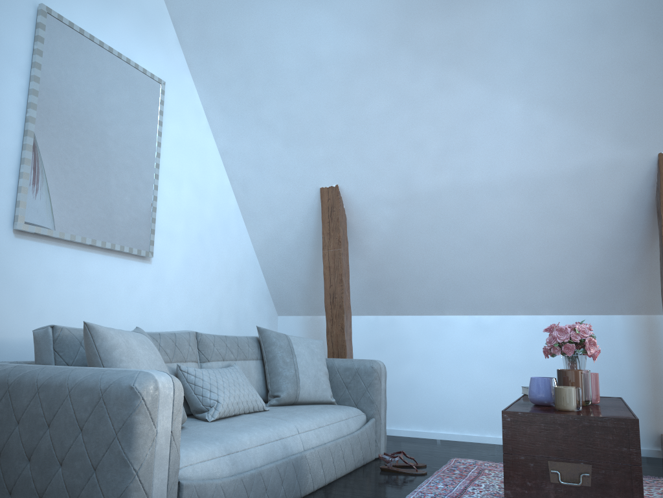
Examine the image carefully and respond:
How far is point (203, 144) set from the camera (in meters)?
4.25

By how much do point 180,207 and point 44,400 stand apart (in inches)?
89.4

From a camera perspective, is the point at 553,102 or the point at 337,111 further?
the point at 337,111

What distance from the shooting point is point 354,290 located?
4730 millimetres

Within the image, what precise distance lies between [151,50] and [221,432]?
8.52ft

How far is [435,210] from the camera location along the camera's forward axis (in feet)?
13.5

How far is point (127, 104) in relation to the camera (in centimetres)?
350

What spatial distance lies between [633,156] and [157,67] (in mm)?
3079

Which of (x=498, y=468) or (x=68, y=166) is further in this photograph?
(x=498, y=468)

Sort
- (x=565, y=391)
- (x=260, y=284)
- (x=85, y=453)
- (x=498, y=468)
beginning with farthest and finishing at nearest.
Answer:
(x=260, y=284), (x=498, y=468), (x=565, y=391), (x=85, y=453)

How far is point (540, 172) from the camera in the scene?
372 centimetres

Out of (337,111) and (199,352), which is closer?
(199,352)

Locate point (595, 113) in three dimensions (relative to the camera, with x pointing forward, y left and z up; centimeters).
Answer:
(342, -158, 81)

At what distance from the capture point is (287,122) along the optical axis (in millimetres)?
4109

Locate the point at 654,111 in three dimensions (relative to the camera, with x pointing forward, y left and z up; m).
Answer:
(3.32, -1.87, 0.80)

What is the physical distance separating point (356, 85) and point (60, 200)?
6.41ft

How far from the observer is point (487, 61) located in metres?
3.46

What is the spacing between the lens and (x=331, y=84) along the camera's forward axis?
3854 millimetres

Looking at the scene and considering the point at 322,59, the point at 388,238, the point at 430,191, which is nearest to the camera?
the point at 322,59

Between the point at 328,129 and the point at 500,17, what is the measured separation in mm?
1325

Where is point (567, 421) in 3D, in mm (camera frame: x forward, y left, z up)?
(1914, -787, -575)

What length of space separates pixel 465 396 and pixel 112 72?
131 inches

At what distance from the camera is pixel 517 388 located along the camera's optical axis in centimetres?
427
